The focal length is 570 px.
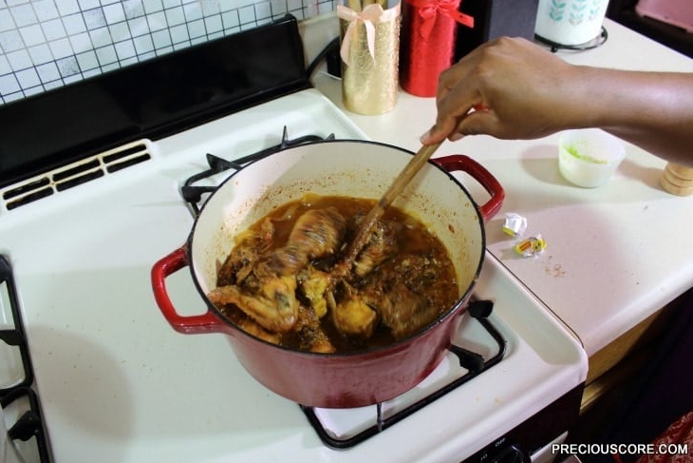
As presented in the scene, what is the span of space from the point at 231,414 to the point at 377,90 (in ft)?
2.09

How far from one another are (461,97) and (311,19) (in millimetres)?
541

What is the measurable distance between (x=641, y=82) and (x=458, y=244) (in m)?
0.30

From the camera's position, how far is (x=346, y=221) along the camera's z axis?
0.84 meters

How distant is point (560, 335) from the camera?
2.36 feet

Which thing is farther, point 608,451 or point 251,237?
point 608,451

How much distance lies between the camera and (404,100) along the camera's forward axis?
3.70ft

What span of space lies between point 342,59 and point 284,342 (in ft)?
1.91

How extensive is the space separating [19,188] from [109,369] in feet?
1.33

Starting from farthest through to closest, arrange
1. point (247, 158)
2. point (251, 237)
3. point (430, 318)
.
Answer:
1. point (247, 158)
2. point (251, 237)
3. point (430, 318)

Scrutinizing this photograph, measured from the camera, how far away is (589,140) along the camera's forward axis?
3.15 ft

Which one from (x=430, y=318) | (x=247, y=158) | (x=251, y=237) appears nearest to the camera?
(x=430, y=318)

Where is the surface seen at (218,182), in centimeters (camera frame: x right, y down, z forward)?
(-22, -8, 96)

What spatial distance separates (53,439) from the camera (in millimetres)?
658

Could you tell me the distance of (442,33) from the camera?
3.43 ft

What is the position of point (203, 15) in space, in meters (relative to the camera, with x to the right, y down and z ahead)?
(-0.25, -0.38, 1.01)

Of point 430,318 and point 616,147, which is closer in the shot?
point 430,318

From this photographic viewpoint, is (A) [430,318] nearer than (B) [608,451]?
Yes

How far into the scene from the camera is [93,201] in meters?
0.94

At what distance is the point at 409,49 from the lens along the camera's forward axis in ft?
3.56

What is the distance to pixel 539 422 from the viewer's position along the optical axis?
2.32 ft

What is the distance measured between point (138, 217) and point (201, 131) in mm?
223

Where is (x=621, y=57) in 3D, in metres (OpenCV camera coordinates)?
(0.58, -0.37, 1.20)
